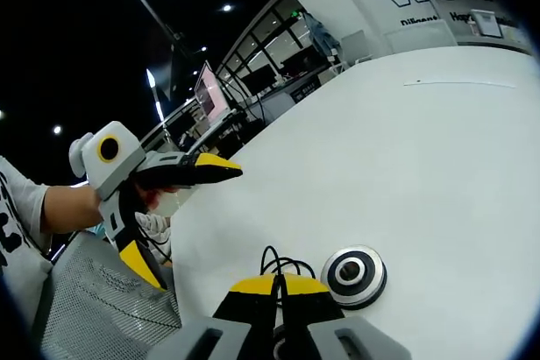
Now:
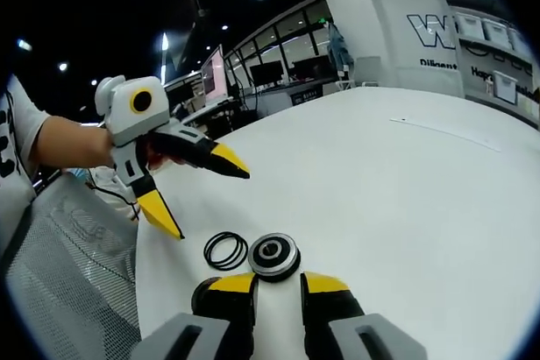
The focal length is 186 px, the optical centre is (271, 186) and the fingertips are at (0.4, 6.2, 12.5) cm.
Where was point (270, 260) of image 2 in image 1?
[350, 286]
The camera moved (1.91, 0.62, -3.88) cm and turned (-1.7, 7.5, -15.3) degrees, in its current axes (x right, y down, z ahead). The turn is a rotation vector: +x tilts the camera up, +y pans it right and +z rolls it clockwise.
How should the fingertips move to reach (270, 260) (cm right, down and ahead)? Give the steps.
Same point in image 1: (350, 286)
Lens distortion: too large to triangulate
Depth ≈ 13.9 cm
Right of the camera ≈ -0.1 cm
Down from the camera ≈ 5.9 cm
Offset = (right, down, depth) − fingertips = (-0.1, 5.9, 13.9) − (0.4, 6.2, 12.5) = (-0.5, -0.3, 1.4) cm
Would closing now pinch that exact spot? maybe
